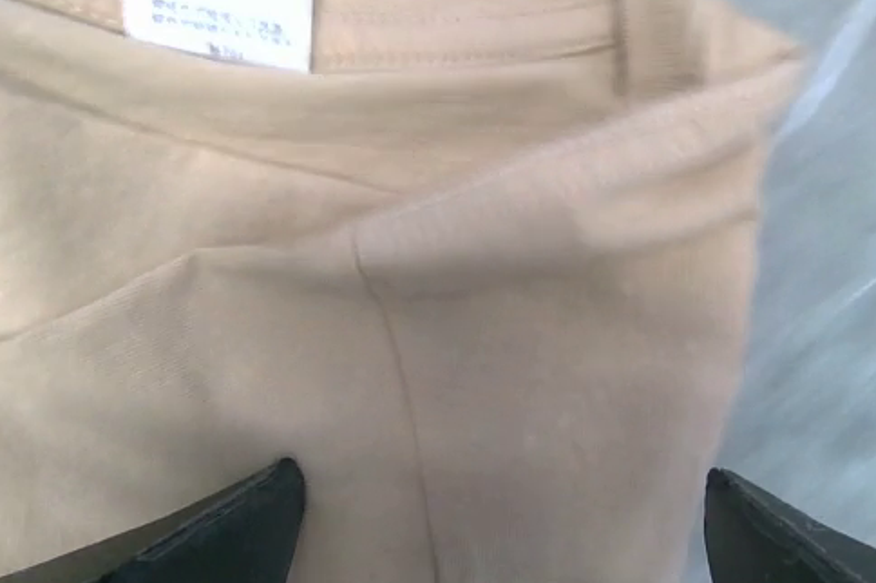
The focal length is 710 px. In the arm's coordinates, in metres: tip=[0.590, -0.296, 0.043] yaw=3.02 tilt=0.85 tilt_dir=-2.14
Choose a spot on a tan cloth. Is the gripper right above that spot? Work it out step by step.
Tan cloth: pixel (442, 267)
Spot straight below the gripper: (463, 461)
Error right in the picture ≈ -0.005 m
Error up in the picture ≈ 0.045 m
Picture right, in the arm's axes = (cos(yaw), sin(yaw)) = (cos(3.02), sin(3.02)) = (-0.993, 0.121)
Picture up, in the arm's axes = (-sin(yaw), cos(yaw)) = (-0.121, -0.993)
Move = error right × picture right + error up × picture up = -0.005 × (-0.993, 0.121) + 0.045 × (-0.121, -0.993) = (0.000, -0.045) m
Target = tip + move = (0.590, -0.296) + (0.000, -0.045) = (0.590, -0.341) m
Length of the move = √(0.000² + (-0.045)²) = 0.045 m
Lined up (within 0.02 m)? 0.045 ≥ 0.02, so no
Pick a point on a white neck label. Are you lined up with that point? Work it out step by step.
White neck label: pixel (216, 8)
Spot straight below the gripper: (463, 461)
Error right in the picture ≈ -0.050 m
Error up in the picture ≈ 0.092 m
Picture right, in the arm's axes = (cos(yaw), sin(yaw)) = (cos(3.02), sin(3.02)) = (-0.993, 0.121)
Picture up, in the arm's axes = (-sin(yaw), cos(yaw)) = (-0.121, -0.993)
Move = error right × picture right + error up × picture up = -0.050 × (-0.993, 0.121) + 0.092 × (-0.121, -0.993) = (0.039, -0.097) m
Target = tip + move = (0.590, -0.296) + (0.039, -0.097) = (0.629, -0.393) m
Length of the move = √(0.039² + (-0.097)²) = 0.105 m
Lined up (within 0.02 m)? 0.105 ≥ 0.02, so no
